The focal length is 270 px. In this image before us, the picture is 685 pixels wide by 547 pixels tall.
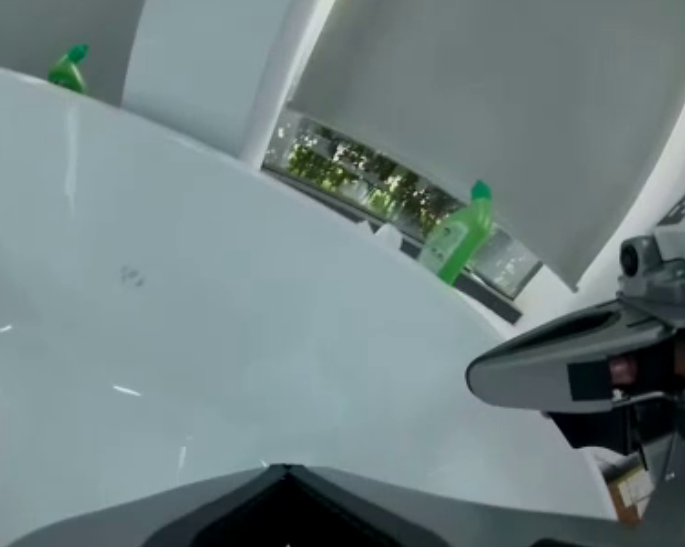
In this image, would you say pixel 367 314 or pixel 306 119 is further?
pixel 306 119

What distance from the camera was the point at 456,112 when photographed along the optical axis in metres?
0.480

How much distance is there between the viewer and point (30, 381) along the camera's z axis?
0.244 m

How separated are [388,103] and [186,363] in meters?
0.556

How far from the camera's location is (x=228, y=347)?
1.170ft

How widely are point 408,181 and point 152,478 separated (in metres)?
0.835

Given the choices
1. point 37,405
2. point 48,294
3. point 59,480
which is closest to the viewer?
point 59,480

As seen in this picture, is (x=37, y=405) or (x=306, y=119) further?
(x=306, y=119)

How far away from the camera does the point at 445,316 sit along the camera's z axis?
0.327 meters

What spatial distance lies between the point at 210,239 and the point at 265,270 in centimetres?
7.8

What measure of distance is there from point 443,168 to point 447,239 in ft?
0.521

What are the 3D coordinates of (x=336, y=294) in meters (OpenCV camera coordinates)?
(-0.007, 0.025, 0.334)

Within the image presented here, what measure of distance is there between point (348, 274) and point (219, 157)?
0.200 metres

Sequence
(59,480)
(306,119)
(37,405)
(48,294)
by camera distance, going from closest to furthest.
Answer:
(59,480) < (37,405) < (48,294) < (306,119)

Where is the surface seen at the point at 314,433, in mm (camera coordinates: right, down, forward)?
(-37, 250, 385)

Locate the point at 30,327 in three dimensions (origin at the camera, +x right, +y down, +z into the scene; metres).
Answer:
(-0.535, 0.063, 0.284)

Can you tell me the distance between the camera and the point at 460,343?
31.7 cm

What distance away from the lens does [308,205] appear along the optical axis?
1.009 feet

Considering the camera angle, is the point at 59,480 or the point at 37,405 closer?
the point at 59,480

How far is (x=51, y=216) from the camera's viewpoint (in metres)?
0.270

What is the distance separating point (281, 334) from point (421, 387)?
7.62 inches

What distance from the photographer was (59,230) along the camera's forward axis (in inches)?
10.98

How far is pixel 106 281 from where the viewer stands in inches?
12.39
